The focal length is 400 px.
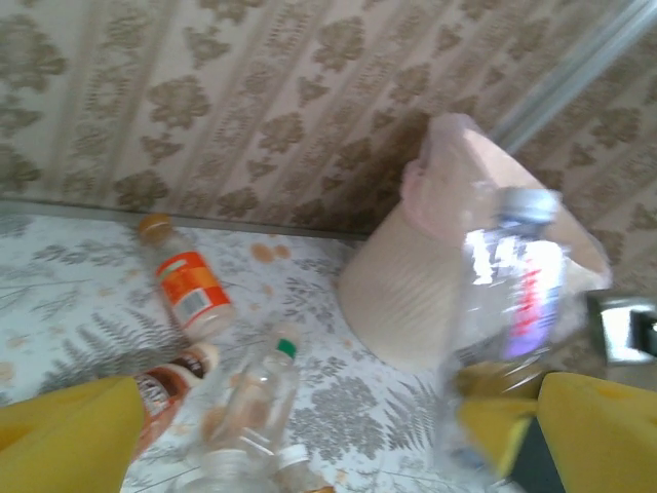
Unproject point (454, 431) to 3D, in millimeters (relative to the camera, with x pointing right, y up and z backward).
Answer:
(75, -114, -245)

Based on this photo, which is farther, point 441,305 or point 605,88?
point 605,88

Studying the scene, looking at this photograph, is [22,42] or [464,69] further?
[464,69]

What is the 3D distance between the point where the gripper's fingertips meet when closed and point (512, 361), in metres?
0.182

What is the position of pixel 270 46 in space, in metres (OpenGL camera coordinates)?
(-0.066, 0.216, -0.428)

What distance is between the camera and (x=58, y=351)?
357 millimetres

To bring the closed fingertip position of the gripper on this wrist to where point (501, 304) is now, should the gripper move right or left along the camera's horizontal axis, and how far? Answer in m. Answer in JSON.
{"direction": "right", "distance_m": 0.099}

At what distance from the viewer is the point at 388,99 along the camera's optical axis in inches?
22.30

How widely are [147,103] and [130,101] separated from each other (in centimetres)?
1.6

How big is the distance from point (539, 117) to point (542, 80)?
0.203 ft

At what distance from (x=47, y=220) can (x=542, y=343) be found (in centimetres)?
48.5

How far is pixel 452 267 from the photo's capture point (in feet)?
1.578

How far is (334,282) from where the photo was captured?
2.167 ft

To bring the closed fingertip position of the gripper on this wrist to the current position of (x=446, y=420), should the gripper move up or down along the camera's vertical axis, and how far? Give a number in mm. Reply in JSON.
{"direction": "down", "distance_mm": 76}

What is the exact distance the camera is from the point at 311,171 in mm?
621

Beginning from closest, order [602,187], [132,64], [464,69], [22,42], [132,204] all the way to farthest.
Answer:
[22,42], [132,64], [132,204], [464,69], [602,187]

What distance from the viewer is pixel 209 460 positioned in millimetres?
342

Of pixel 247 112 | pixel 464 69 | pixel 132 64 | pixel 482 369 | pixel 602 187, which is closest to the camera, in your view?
pixel 482 369

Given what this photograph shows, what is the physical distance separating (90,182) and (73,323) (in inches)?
6.97

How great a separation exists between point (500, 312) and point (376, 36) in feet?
1.238

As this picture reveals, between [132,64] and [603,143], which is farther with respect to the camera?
[603,143]

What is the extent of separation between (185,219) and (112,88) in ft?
0.681

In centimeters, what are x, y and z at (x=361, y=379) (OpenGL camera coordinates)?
(4.2, -18.5, -55.7)

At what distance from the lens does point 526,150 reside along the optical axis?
734mm

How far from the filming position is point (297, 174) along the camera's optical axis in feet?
2.013

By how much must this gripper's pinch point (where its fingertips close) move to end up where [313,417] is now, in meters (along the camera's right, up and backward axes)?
(-0.024, -0.167, -0.379)

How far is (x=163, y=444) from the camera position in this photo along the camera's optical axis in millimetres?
361
